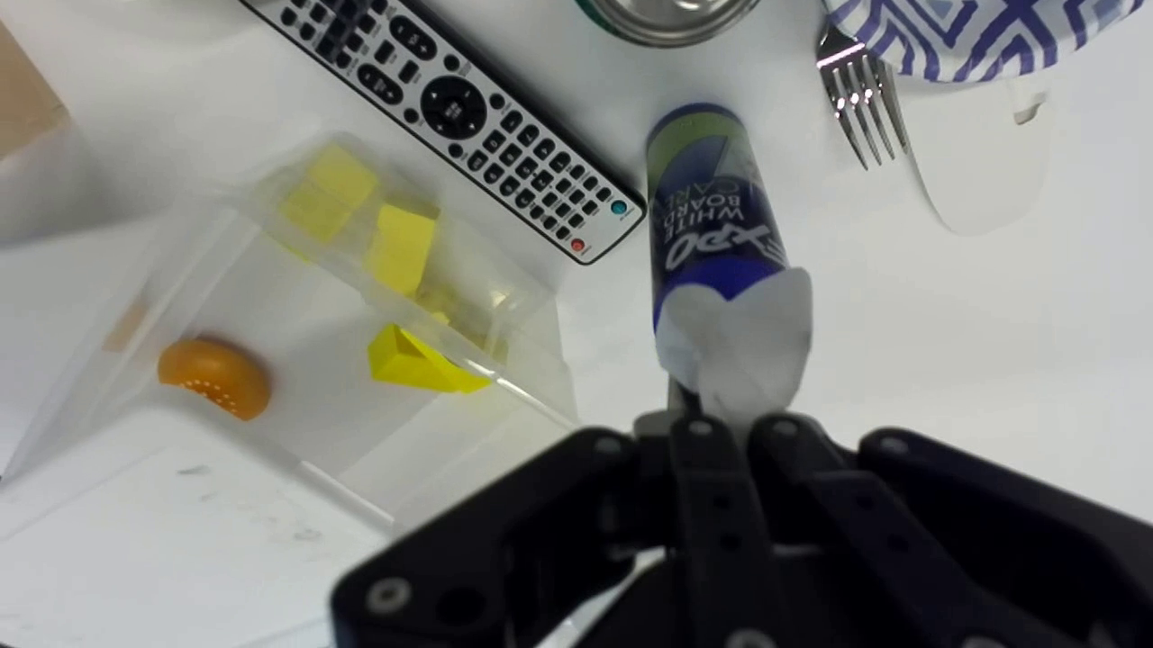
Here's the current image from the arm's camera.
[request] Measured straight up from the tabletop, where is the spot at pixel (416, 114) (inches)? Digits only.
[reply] 0.8
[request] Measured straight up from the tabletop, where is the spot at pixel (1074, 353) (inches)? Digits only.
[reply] 0.0
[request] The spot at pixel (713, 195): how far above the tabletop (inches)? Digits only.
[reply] 3.6
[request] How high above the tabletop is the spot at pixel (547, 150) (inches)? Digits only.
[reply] 0.9
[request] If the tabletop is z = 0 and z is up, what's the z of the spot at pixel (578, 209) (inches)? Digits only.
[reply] 0.8
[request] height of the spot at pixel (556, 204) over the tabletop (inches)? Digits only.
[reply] 0.8
